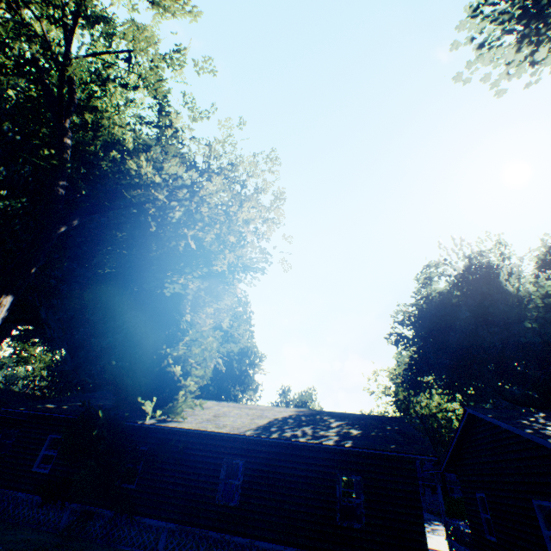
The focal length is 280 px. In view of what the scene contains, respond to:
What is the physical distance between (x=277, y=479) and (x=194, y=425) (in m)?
4.33

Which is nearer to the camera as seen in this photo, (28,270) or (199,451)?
(28,270)

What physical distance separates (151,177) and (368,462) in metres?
14.5

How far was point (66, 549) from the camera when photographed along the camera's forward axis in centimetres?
1048

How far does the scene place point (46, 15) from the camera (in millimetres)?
12484

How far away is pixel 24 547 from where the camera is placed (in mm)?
10242

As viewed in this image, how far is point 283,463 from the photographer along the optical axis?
11.9m

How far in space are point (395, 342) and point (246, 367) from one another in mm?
20074

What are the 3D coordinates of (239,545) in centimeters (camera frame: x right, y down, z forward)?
(-139, 1053, 1075)

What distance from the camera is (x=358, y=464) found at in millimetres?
11406

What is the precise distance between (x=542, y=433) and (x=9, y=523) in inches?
860

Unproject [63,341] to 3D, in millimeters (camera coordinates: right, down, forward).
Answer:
(-10122, 3141, 13141)

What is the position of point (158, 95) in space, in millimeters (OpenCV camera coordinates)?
(-5627, -8659, 13289)

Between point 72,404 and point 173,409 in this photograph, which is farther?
point 72,404

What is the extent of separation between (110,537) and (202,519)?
4.17 m

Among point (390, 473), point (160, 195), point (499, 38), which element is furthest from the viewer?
point (499, 38)

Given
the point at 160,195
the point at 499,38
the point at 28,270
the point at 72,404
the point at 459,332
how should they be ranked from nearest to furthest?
the point at 28,270, the point at 160,195, the point at 499,38, the point at 72,404, the point at 459,332

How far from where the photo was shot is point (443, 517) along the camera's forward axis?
17750 mm

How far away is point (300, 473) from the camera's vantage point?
11.6 m

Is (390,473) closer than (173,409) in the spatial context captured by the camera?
Yes

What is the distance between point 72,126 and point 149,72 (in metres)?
8.56

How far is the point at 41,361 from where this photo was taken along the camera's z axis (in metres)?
44.9

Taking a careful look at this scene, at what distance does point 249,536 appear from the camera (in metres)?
10.8
